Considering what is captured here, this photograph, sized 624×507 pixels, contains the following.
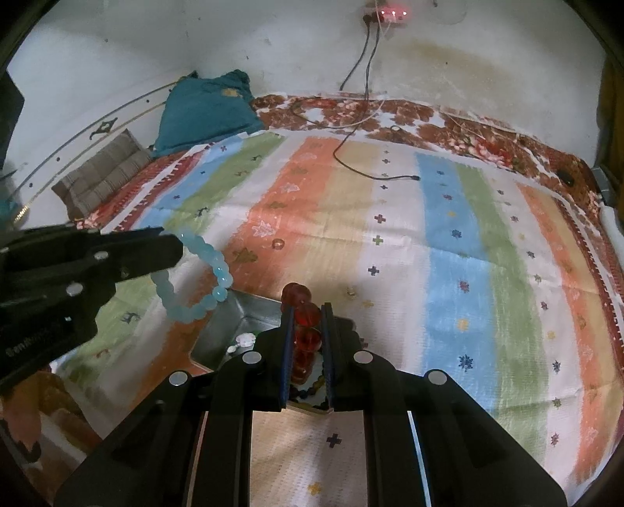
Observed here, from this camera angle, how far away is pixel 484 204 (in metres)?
0.430

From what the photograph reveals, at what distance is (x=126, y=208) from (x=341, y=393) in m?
0.677

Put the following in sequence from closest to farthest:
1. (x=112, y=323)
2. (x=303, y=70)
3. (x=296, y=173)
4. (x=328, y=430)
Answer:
(x=328, y=430), (x=112, y=323), (x=296, y=173), (x=303, y=70)

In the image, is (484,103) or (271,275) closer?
(271,275)

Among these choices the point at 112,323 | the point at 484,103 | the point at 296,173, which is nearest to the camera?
the point at 112,323

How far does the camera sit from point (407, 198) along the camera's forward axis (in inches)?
17.23

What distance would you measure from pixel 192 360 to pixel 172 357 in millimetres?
82

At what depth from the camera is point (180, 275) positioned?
0.331 metres

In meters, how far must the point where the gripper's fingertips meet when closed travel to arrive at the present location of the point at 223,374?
0.069

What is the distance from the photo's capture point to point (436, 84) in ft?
2.178

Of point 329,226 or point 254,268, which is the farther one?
point 329,226

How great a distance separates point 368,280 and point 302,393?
0.172 m

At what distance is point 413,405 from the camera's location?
0.061 metres

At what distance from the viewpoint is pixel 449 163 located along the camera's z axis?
21.54 inches

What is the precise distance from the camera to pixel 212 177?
1.775 ft

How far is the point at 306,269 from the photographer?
1.115 feet

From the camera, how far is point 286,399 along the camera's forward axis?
7.0 centimetres

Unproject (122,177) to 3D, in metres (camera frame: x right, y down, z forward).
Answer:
(-0.621, -0.257, 0.577)

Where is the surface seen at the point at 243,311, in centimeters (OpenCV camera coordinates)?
(-8.0, 6.5, 27.0)

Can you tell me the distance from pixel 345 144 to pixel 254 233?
1.302ft

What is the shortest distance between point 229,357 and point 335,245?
0.223 m

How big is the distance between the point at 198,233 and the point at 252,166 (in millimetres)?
246

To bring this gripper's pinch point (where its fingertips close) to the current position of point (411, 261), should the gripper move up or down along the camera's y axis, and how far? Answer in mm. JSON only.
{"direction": "up", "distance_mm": 28}

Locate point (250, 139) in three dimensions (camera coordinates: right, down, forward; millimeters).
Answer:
(-184, -351, 651)

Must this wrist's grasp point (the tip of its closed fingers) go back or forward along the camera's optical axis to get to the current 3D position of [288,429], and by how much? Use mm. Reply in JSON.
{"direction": "forward", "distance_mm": 67}

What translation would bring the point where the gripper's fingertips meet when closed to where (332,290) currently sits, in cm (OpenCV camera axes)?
(2.7, 1.0, 18.6)

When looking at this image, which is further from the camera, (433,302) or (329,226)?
(329,226)
